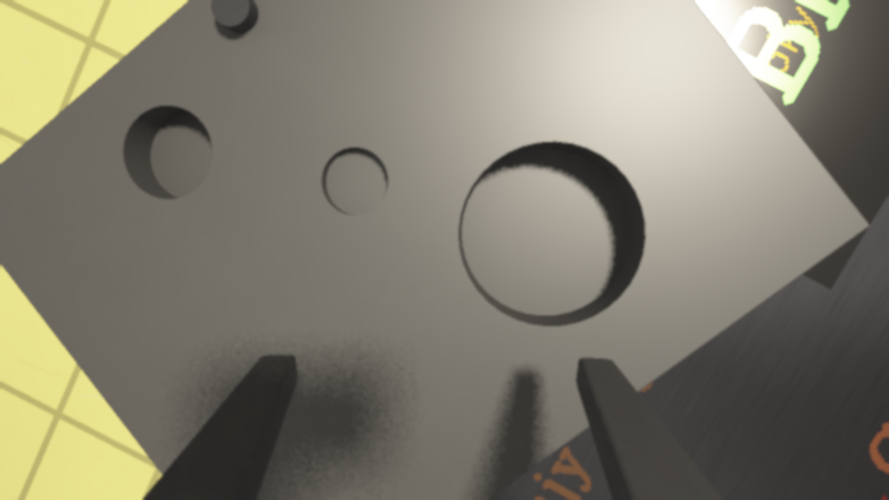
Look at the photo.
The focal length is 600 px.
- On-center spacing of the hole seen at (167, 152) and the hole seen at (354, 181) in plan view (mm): 56 mm
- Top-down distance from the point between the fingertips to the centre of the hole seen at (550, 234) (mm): 39 mm
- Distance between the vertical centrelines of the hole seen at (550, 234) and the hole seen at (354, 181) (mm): 57 mm
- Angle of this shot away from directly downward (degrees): 6 degrees
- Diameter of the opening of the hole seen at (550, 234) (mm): 51 mm
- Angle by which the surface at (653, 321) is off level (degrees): 0 degrees
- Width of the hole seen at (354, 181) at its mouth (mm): 19 mm
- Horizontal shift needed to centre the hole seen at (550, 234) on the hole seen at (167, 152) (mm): 112 mm
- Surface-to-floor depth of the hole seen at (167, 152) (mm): 14 mm
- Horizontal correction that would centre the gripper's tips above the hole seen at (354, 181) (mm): 50 mm
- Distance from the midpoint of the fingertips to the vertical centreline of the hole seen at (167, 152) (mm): 97 mm
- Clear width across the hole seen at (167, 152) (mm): 27 mm
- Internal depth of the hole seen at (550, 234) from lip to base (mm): 19 mm
